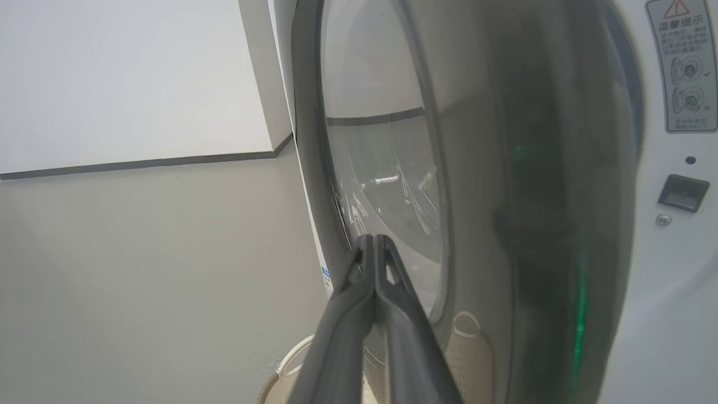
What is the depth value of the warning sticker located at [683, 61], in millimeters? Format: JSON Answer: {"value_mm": 150}
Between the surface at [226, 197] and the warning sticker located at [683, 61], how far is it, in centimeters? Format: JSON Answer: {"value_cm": 133.2}
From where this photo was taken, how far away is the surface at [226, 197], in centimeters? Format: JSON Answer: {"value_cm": 127.5}
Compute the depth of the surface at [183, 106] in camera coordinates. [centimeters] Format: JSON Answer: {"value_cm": 145.3}
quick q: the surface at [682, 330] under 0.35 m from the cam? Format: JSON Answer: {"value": true}
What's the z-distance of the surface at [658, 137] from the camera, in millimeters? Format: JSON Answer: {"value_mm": 173}
